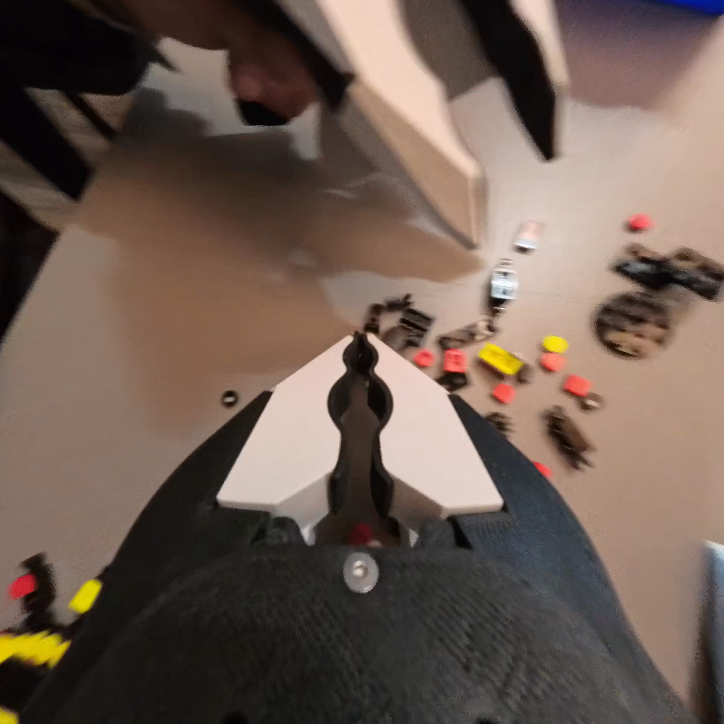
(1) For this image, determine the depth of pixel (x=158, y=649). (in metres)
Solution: 0.042 m.
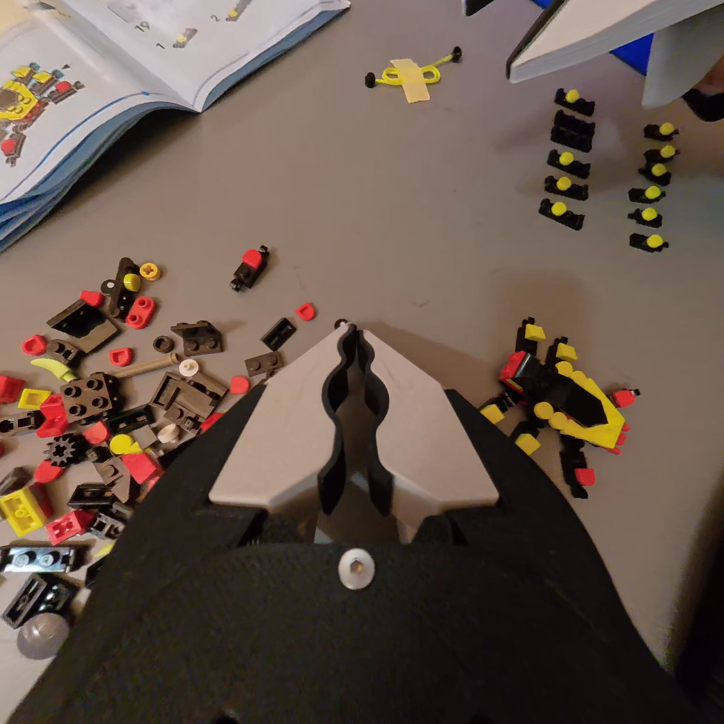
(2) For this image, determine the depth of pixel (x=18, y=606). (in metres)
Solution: 0.113 m.
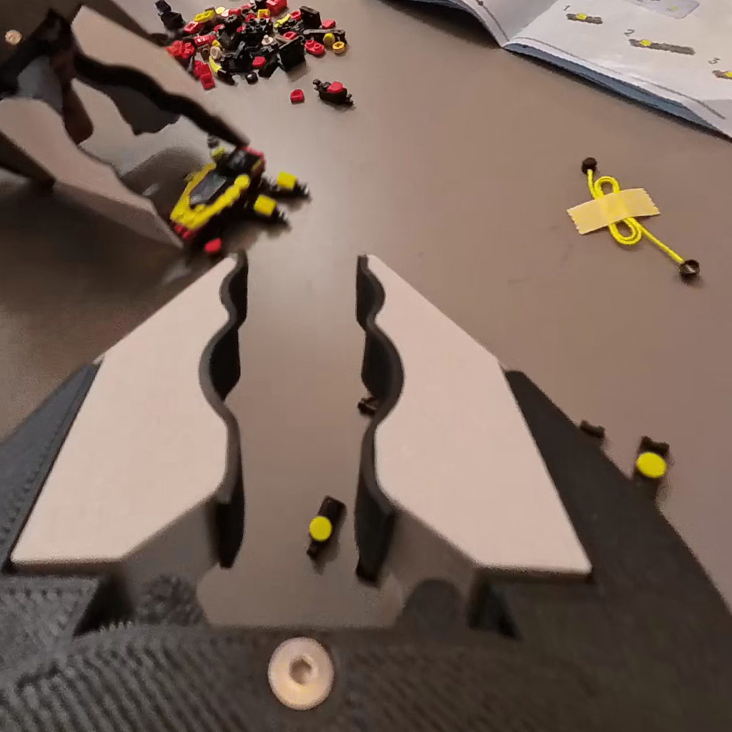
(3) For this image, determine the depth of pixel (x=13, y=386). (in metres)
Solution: 0.251 m.
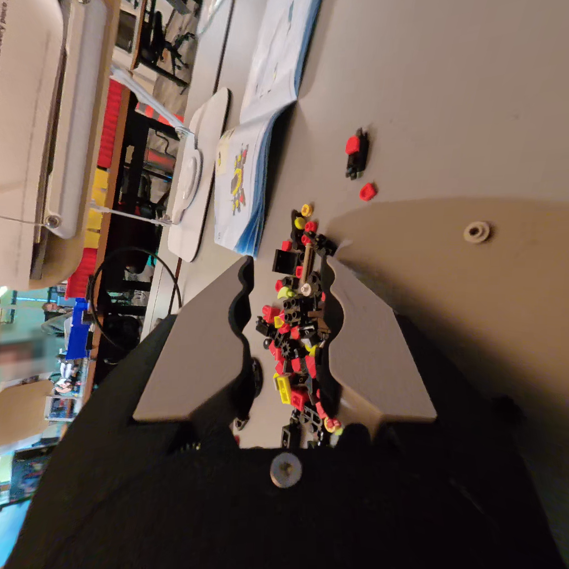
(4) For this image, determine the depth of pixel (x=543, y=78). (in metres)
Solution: 0.089 m.
